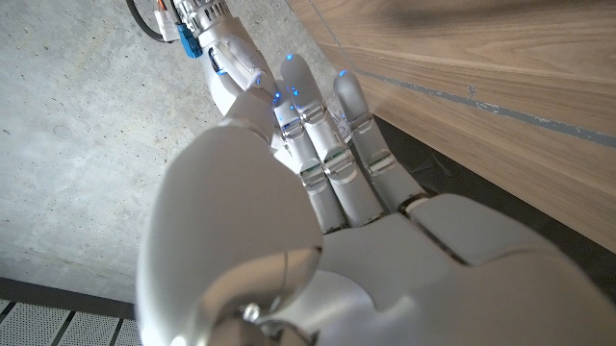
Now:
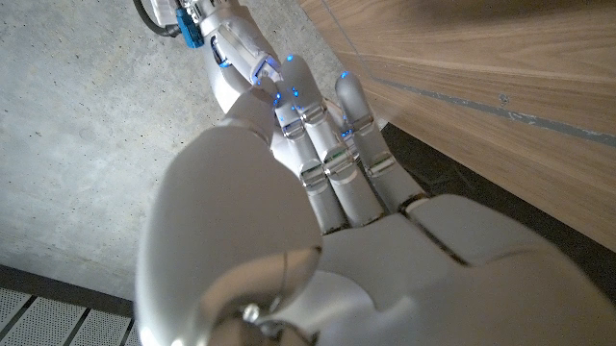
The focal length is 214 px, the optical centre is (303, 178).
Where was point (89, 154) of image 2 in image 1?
[66, 152]
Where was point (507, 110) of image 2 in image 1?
[475, 100]
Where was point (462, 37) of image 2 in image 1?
[434, 32]
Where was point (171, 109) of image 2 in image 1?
[152, 103]
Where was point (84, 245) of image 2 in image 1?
[64, 247]
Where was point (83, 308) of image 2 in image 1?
[67, 311]
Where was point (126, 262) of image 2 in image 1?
[111, 262]
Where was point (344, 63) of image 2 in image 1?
[327, 55]
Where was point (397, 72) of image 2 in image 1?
[377, 64]
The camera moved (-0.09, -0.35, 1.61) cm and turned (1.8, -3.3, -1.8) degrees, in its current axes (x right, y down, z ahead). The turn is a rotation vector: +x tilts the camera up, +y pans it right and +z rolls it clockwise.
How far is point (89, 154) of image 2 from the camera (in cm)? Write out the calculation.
Match in image 1: (66, 152)
Lens distortion: small
With the camera's turn undone = (66, 152) rotated by (-1.8, 3.3, 1.8) degrees = (93, 153)
Shift in x = 93 - 89 = 4 px, too small to triangulate
Estimated depth ≈ 79.9 cm
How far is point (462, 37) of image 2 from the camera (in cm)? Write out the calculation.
Match in image 1: (434, 32)
Lens distortion: small, but non-square pixels can throw off triangulation
Estimated depth ≈ 28.0 cm
